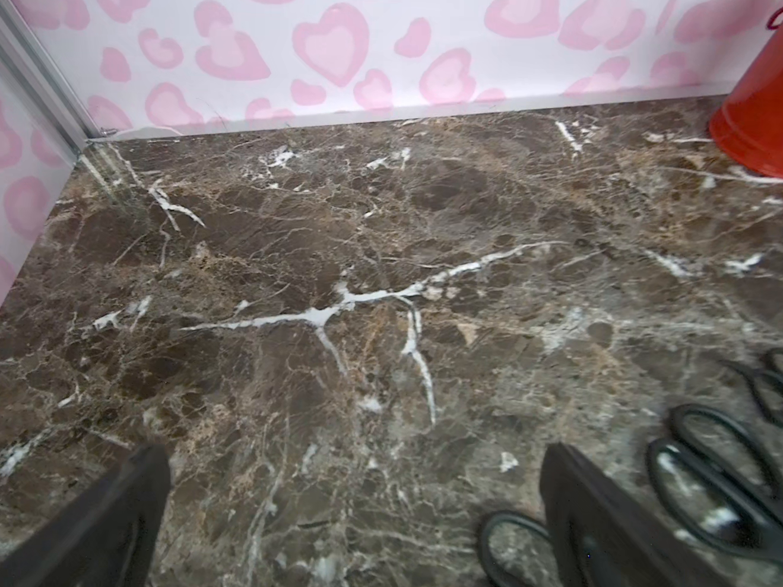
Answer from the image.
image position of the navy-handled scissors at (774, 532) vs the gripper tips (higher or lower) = Lower.
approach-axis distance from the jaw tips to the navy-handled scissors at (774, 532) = 5.1 cm.
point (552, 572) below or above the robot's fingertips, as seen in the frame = Below.
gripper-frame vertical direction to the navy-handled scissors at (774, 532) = Down.
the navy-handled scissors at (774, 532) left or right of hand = Right.
